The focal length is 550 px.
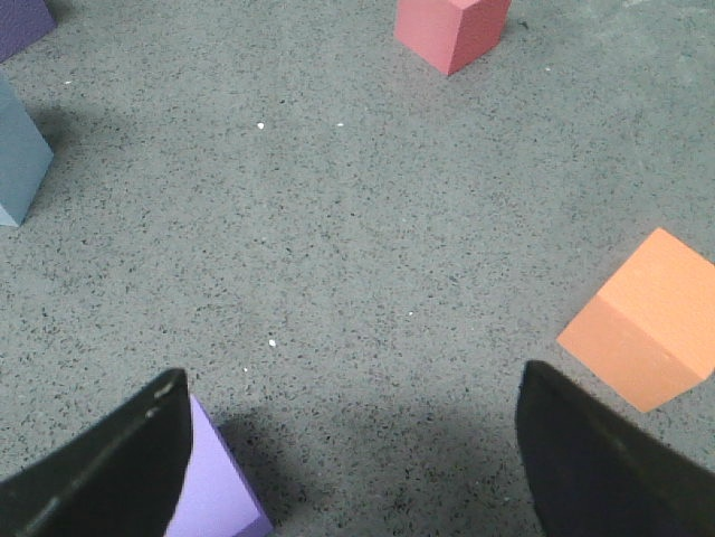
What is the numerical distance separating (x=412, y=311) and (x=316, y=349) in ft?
0.20

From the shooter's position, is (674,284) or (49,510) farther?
(674,284)

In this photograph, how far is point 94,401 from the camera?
297mm

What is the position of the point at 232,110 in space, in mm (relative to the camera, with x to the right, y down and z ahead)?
(-90, -107, 408)

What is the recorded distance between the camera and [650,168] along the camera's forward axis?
39.7 centimetres

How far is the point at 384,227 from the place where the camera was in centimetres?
36.1

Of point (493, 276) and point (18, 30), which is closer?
point (493, 276)

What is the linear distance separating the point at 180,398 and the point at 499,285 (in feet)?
0.89

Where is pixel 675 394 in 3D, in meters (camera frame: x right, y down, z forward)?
(0.159, 0.068, 0.274)

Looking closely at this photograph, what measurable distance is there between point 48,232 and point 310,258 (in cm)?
16.5

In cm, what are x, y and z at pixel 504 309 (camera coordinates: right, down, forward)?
(9.1, 3.3, 33.5)

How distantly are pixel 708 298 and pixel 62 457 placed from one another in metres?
0.29

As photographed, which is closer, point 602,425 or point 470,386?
point 602,425

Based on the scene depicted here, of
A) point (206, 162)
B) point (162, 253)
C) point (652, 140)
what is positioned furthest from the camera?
point (652, 140)

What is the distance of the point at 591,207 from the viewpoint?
37.7 cm

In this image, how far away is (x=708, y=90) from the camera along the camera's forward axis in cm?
44.2

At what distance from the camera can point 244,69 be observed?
430 millimetres

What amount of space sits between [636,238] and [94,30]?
43.6 centimetres

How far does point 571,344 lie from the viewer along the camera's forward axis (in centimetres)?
31.6

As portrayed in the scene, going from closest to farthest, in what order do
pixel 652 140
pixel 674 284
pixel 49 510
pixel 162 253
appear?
pixel 49 510 → pixel 674 284 → pixel 162 253 → pixel 652 140

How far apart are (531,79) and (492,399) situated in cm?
26.3

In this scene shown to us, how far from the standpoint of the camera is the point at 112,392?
0.30 metres

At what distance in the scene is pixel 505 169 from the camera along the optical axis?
0.39 m
